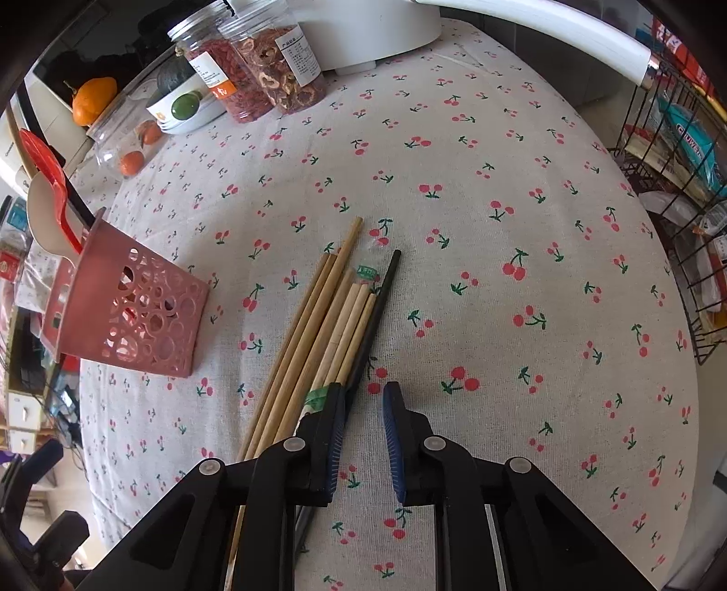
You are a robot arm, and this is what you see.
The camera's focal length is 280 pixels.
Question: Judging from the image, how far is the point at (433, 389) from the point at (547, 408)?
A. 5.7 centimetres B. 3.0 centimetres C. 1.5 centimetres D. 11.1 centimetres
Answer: A.

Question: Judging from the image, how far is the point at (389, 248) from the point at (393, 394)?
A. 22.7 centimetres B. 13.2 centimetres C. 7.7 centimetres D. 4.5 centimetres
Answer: C.

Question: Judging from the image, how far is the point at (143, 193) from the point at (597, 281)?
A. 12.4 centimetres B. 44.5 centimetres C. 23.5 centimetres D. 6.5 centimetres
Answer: B.

